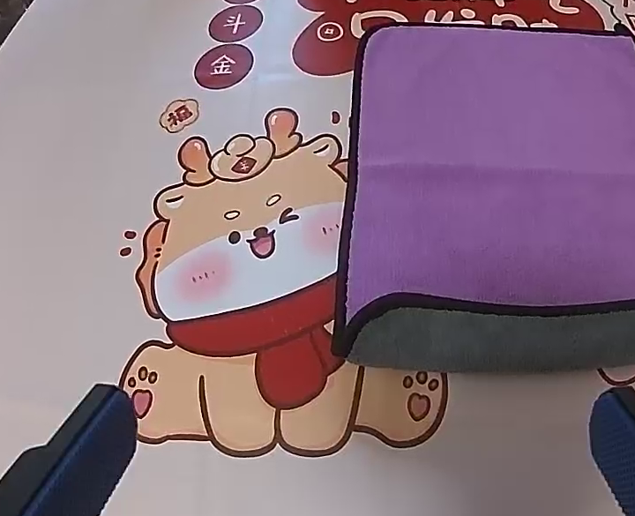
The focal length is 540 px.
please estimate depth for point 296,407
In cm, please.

It's 32.4 cm away.

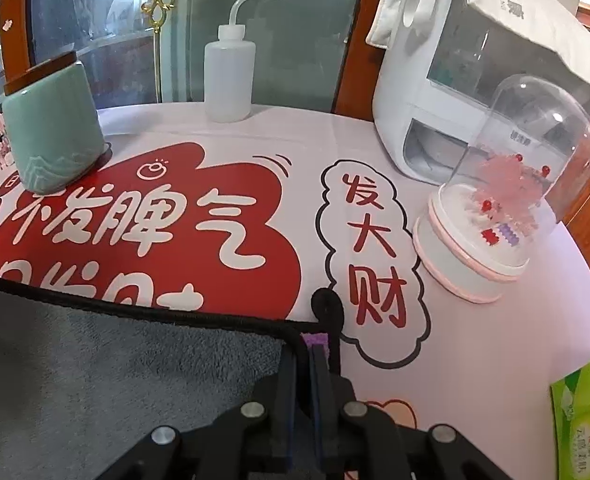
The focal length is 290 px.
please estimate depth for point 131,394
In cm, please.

It's 11.7 cm away.

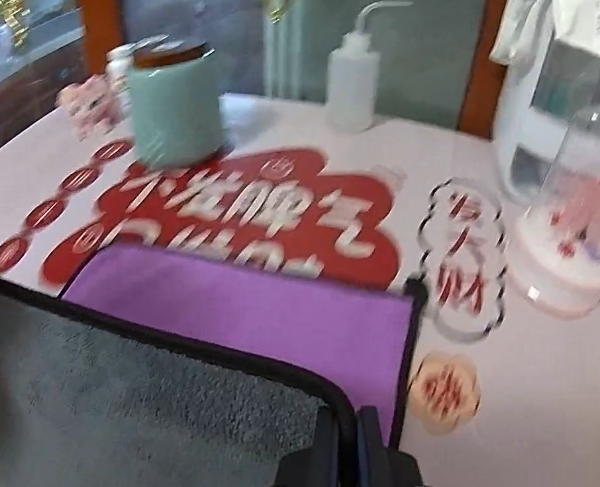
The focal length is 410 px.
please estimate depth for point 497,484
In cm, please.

It's 19.4 cm away.

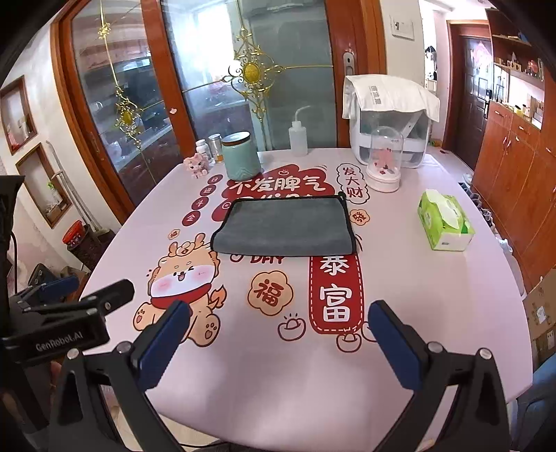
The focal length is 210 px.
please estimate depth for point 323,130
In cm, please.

It's 76.3 cm away.

